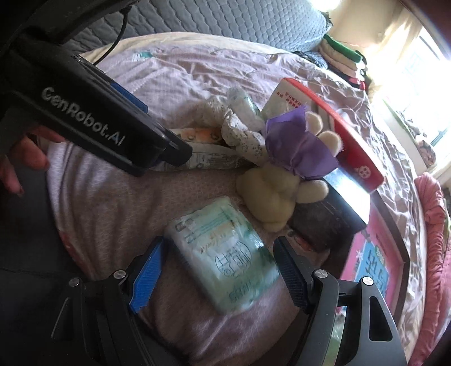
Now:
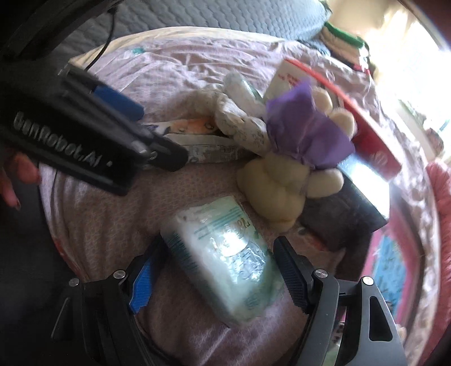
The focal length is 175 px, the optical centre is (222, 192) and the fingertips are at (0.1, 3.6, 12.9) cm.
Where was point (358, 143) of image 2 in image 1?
[344, 158]
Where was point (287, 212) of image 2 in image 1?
[279, 215]
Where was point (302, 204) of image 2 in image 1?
[292, 209]
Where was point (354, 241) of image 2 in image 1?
[338, 243]
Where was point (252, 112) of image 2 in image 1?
[253, 126]
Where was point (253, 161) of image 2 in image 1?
[252, 169]
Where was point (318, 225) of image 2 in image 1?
[305, 228]
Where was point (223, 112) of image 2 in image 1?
[229, 126]
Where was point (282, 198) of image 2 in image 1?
[276, 203]
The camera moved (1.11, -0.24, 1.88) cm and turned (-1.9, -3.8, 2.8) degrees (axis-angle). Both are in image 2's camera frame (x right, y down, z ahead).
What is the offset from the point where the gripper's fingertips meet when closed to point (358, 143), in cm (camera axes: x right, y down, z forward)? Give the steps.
Match in image 1: (344, 158)
Lens distortion: too large to triangulate
Depth by eye ~ 12.7 cm
Right of the camera ~ 13.4 cm
Down from the camera ~ -4.9 cm
Offset = (right, down, depth) - fingertips = (13.4, -4.9, 12.7) - (0.1, 3.6, 12.9) = (13.3, -8.5, -0.2) cm
Between the fingers? no
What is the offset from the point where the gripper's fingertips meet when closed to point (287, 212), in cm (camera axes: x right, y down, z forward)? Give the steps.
Match in image 1: (279, 215)
Lens distortion: small
Without the rotation = (279, 215) rotated by (1.9, 3.8, -2.8) degrees = (293, 206)
Disparity in x = 293 - 287 = 6 px, too small to triangulate
Depth by eye ~ 11.2 cm
Right of the camera ~ 4.4 cm
Down from the camera ~ 1.3 cm
Offset = (right, down, depth) - fingertips = (4.4, 1.3, 11.2) - (0.1, 3.6, 12.9) = (4.3, -2.3, -1.7) cm
Between the fingers? no
